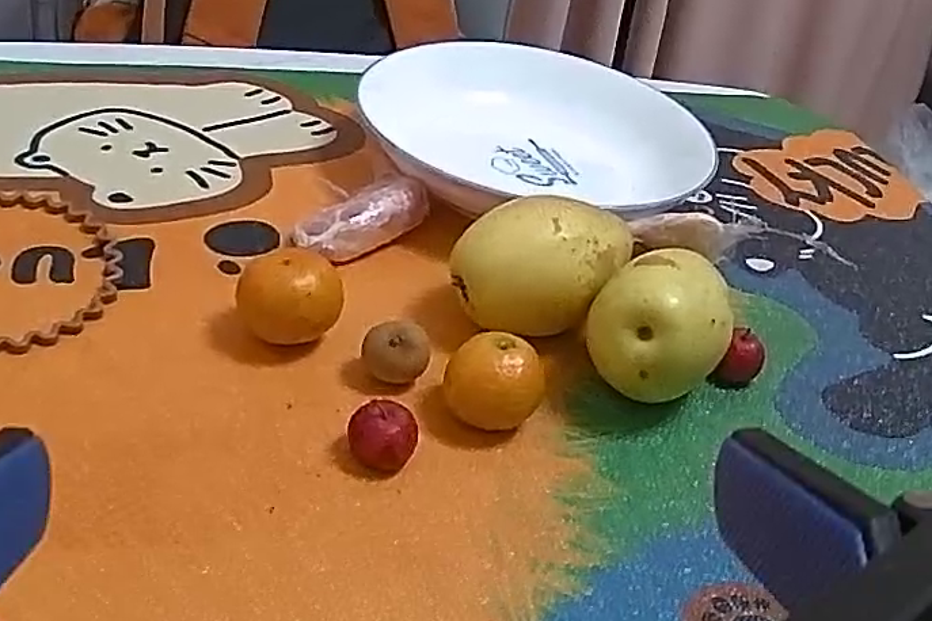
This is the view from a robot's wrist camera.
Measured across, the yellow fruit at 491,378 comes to 3.9 cm.
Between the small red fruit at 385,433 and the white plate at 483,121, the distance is 29.0 cm.
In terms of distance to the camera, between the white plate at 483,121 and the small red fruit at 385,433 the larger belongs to the white plate.
